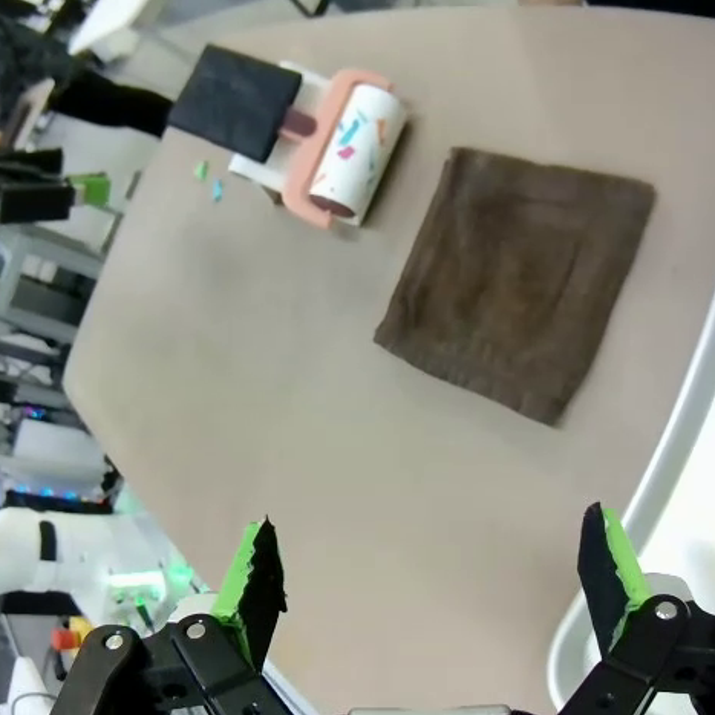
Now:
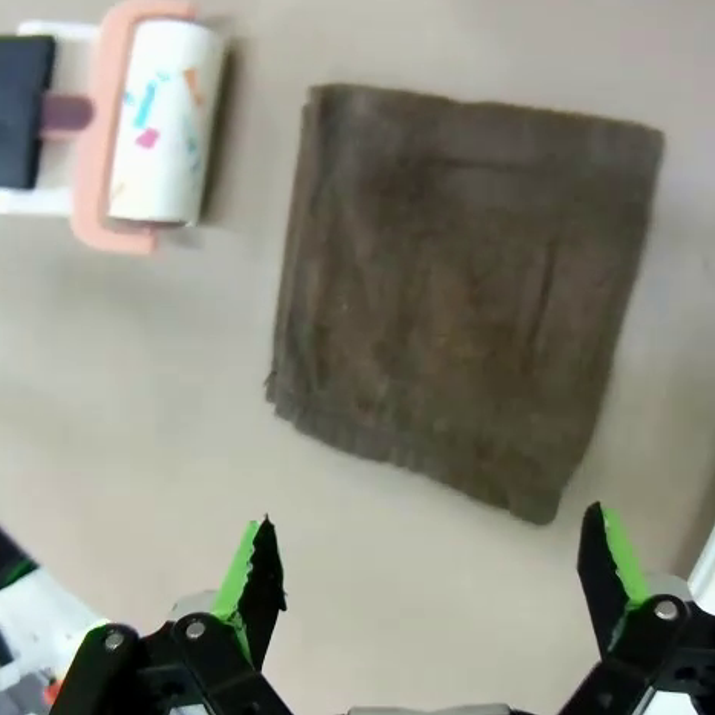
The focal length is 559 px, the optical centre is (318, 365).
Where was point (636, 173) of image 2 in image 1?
[633, 209]
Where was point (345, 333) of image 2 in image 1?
[439, 293]
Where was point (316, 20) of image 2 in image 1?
[464, 111]
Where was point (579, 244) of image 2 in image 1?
[593, 248]
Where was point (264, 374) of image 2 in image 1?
[377, 324]
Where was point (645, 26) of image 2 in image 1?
[657, 127]
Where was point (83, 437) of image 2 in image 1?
[219, 370]
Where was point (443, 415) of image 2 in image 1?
[490, 346]
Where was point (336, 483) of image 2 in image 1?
[407, 403]
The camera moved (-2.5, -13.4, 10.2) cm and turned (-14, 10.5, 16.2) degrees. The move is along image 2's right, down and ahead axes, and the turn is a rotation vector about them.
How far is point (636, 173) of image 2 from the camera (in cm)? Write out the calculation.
Same point in image 1: (633, 209)
Lens distortion: too large to triangulate
Estimated depth: about 17.8 cm
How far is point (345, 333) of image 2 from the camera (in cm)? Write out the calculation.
Same point in image 1: (439, 293)
Lens distortion: small
Corrected for the turn = (439, 293) rotated by (14, -10.5, -16.2) degrees = (294, 132)
Parallax in y = 132 - 333 = -201 px
Pixels from centre = 132 - 365 = -233 px
Depth = (focal length * move down - pixels from centre * move ahead) / parallax = (559 * (-13.4) - (-233) * 10.2) / (-201) = (-7490.6 - (-2376.6)) / (-201) = -5114 / (-201) = 25.4 cm
